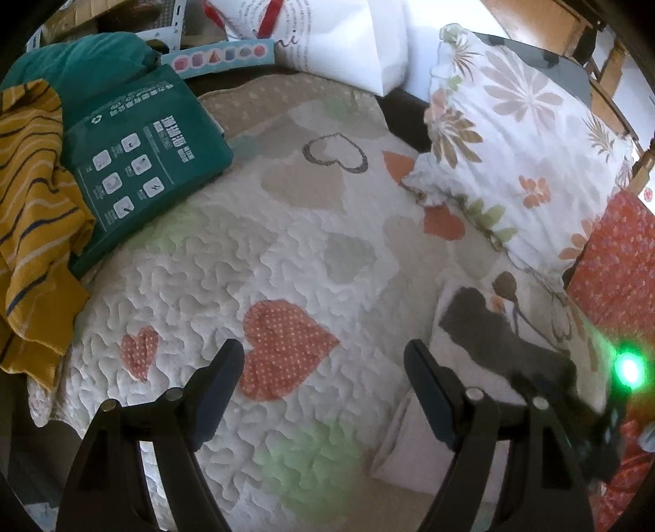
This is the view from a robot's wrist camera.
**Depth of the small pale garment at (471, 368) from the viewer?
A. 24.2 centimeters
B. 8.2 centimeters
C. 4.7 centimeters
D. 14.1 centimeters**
A

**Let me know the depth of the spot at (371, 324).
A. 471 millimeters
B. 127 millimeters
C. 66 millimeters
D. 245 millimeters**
D

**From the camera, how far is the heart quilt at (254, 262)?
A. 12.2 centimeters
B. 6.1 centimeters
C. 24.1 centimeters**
C

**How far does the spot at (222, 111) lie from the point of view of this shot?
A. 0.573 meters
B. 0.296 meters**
B

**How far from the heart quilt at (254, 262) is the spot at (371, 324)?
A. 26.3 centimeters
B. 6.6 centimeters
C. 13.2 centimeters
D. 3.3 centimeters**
C

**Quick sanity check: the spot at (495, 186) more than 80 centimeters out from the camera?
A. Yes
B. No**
B

